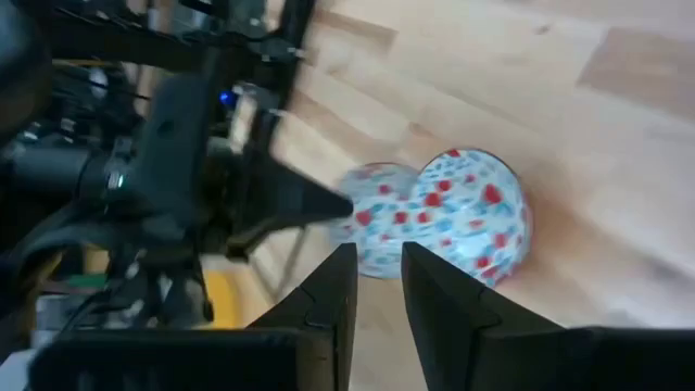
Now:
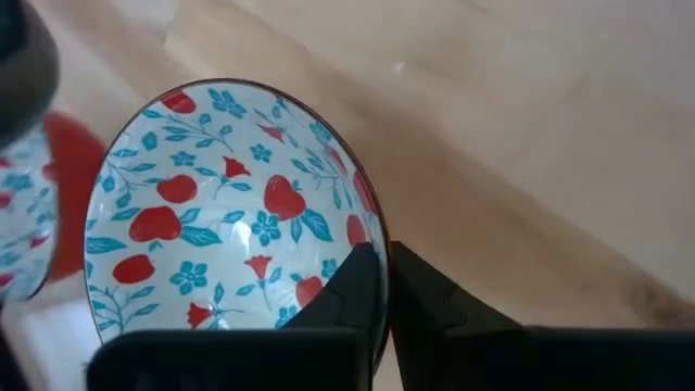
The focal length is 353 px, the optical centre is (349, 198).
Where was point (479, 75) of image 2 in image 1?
[564, 166]
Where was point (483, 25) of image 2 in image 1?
[565, 145]
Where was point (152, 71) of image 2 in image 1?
[387, 163]
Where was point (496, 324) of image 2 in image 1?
on the gripper
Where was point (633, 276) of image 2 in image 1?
[643, 252]
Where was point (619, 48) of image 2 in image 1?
[626, 155]
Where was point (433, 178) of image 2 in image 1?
[546, 213]
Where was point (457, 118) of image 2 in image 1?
[556, 185]
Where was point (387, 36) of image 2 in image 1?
[519, 149]
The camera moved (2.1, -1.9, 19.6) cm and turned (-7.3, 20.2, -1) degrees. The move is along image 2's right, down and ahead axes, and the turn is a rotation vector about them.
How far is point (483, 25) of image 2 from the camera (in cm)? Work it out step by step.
Match in image 1: (565, 145)
Lens distortion: small
Without the rotation = (565, 145) rotated by (7.3, -20.2, 1) degrees = (423, 110)
Parallax in y = 110 - 25 = 85 px
Pixels from centre = 110 - 198 = -88 px
Depth = (focal length * move down - pixels from centre * move ahead) / parallax = (353 * (-1.9) - (-88) * 19.6) / 85 = (-670.7 - (-1724.8)) / 85 = 1054.1 / 85 = 12.4 cm
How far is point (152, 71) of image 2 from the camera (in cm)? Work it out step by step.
Match in image 1: (387, 163)
Lens distortion: small
Without the rotation = (387, 163) rotated by (7.3, -20.2, 1) degrees = (261, 114)
Parallax in x = 261 - 152 = 109 px
Pixels from centre = 261 - 349 = -88 px
Depth = (focal length * move right - pixels from centre * move ahead) / parallax = (353 * 2.1 - (-88) * 19.6) / 109 = (741.3 - (-1724.8)) / 109 = 2466.1 / 109 = 22.6 cm
